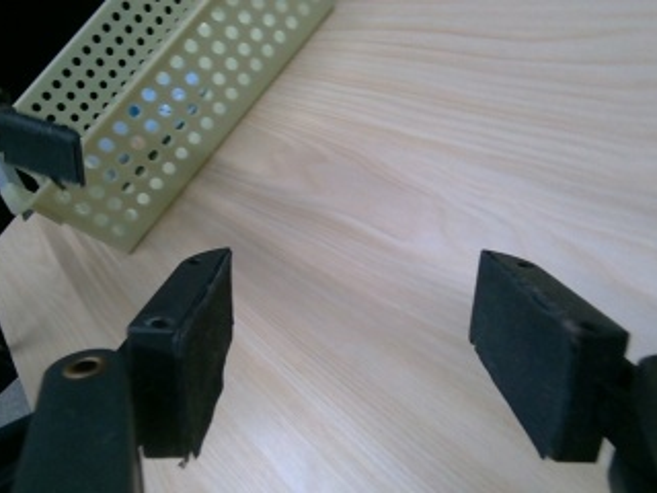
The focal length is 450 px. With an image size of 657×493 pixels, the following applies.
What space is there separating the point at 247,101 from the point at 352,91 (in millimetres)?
93

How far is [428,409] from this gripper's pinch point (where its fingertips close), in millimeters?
98

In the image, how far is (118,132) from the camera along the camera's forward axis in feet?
0.963

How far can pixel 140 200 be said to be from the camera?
1.074 feet

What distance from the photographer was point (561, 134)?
8.36 inches

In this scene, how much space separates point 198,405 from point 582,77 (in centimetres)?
23.5

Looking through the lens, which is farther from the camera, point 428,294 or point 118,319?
point 118,319

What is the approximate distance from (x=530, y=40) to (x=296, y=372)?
21.9 cm

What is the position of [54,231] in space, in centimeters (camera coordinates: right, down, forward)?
(-27.6, -1.6, 43.6)

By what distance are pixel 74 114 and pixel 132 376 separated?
1.554 feet

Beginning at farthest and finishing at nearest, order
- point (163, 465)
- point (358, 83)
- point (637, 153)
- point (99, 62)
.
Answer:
point (99, 62)
point (358, 83)
point (163, 465)
point (637, 153)

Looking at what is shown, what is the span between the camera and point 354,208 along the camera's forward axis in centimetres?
25.3

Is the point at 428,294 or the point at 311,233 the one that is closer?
the point at 428,294

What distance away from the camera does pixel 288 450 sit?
0.202 meters

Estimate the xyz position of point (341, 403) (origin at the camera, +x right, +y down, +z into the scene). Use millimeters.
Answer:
(6, 71, 201)

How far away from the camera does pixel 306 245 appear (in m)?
0.257

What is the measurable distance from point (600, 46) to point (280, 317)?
212mm

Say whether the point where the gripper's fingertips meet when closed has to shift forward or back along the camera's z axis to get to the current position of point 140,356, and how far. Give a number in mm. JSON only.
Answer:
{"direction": "back", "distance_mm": 46}

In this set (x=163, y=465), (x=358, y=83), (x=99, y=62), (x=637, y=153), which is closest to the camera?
(x=637, y=153)

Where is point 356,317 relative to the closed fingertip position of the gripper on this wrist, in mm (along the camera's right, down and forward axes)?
(9, 28, 106)

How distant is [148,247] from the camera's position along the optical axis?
1.099 feet

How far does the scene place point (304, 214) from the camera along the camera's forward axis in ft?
0.885

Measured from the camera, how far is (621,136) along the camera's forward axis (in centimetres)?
19.8

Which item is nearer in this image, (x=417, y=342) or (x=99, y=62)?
(x=417, y=342)

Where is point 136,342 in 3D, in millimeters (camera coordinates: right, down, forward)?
(-29, 14, 66)

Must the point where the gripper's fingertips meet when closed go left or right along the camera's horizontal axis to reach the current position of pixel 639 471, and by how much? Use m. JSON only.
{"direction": "right", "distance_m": 0.038}

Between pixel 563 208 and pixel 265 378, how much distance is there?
160mm
